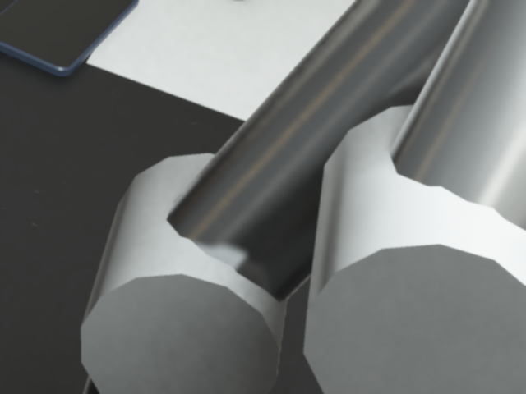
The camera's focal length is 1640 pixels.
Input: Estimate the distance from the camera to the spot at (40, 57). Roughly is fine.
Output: approx. 118 cm
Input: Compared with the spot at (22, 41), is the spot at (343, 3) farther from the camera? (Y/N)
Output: Y
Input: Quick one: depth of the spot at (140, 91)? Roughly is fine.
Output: approx. 120 cm
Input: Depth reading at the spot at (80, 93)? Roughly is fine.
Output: approx. 117 cm
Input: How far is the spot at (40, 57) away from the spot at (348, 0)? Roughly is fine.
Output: approx. 34 cm
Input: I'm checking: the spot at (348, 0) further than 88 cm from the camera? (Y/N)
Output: Y
